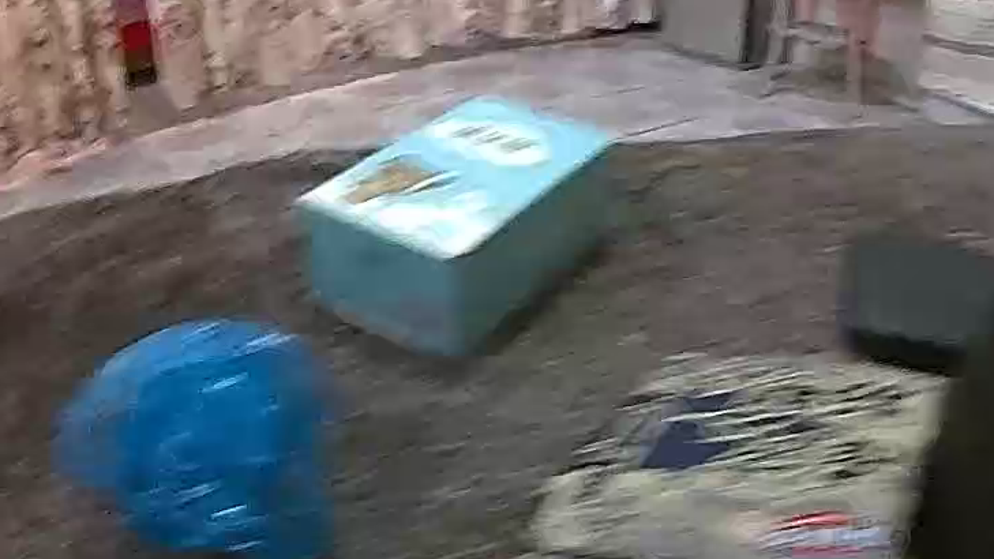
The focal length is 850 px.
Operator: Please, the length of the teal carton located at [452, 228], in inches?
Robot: Estimated 4.9 inches.
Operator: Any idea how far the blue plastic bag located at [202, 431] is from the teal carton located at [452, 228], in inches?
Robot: Around 4.7 inches.
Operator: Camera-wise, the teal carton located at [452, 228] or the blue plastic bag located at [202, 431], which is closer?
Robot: The blue plastic bag is closer to the camera.
